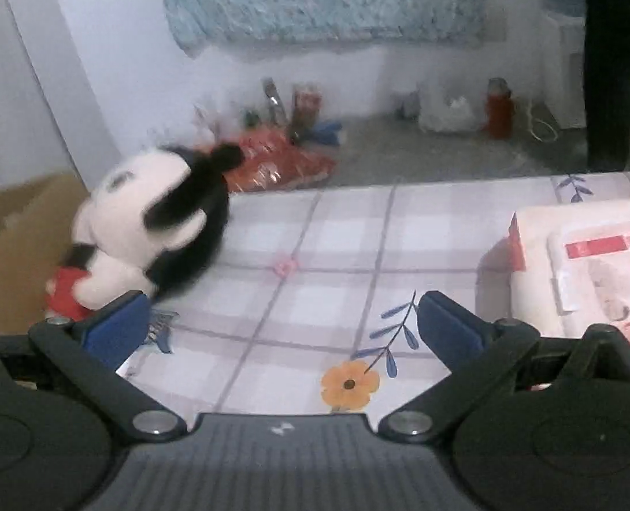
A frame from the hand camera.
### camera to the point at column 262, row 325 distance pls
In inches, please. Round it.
Approx. 12 in

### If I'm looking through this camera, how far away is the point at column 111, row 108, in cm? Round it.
Approx. 134 cm

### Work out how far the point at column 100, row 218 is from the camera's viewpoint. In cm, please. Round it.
Approx. 29 cm

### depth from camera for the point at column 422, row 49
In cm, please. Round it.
Approx. 139 cm

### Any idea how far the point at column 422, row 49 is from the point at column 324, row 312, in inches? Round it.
Approx. 55 in

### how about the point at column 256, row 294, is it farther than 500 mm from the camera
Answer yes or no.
No

